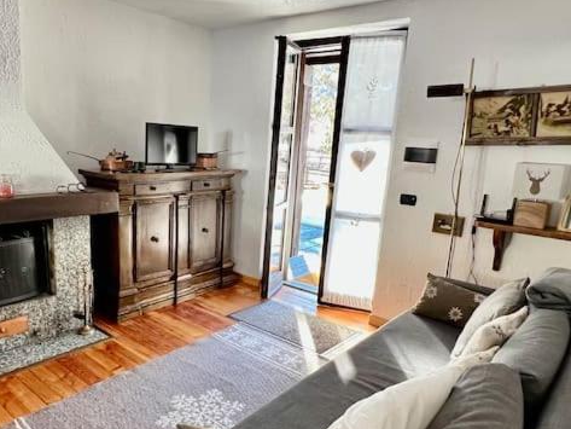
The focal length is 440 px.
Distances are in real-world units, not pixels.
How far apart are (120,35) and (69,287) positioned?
2.08 m

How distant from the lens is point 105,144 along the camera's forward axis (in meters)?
3.51

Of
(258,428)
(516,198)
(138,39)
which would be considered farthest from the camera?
(138,39)

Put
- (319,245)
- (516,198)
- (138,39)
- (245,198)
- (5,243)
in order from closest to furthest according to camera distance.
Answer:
(5,243)
(516,198)
(138,39)
(245,198)
(319,245)

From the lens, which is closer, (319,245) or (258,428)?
(258,428)

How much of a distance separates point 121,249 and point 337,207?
186 cm

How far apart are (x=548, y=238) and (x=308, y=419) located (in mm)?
2074

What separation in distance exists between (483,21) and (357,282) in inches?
81.5

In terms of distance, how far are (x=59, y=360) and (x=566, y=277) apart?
2751 mm

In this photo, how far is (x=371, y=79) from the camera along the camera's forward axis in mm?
3669

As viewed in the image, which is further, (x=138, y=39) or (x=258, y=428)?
(x=138, y=39)

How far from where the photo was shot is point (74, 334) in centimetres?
290

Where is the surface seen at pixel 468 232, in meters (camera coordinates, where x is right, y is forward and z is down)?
(1.20, 3.26, 0.14)

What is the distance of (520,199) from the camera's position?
2.98 metres

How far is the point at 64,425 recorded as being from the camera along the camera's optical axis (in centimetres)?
199

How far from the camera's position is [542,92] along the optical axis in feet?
9.70

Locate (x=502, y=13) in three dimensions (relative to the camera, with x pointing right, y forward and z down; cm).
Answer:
(129, 305, -123)

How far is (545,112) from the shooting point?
2.96m

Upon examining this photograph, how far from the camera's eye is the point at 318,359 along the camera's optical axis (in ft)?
9.77

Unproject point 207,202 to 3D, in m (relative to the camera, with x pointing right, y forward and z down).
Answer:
(-0.76, 3.92, -0.10)

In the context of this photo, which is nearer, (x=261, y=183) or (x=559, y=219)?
(x=559, y=219)

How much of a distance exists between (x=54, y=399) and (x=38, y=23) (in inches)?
100

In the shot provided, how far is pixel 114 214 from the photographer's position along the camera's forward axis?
3.15 metres
